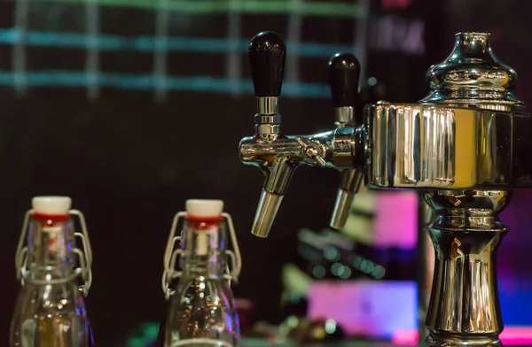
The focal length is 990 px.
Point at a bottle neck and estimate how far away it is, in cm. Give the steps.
Location: (50, 247)
Endpoints: (50, 280), (51, 215)
Size in pixels = √((51 - 50)² + (280 - 215)²) = 65 px
Real size ≈ 4.7 cm
Distance = focal length × real size / size in pixels = 990 × 4.7 / 65 = 71.6 cm
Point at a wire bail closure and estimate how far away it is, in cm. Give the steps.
Location: (81, 254)
Endpoints: (16, 253), (91, 258)
Size in pixels = √((91 - 16)² + (258 - 253)²) = 75 px
Real size ≈ 5.7 cm
Distance = focal length × real size / size in pixels = 990 × 5.7 / 75 = 75.2 cm
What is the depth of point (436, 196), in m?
0.694
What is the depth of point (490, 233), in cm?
68.9
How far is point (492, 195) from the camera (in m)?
0.685
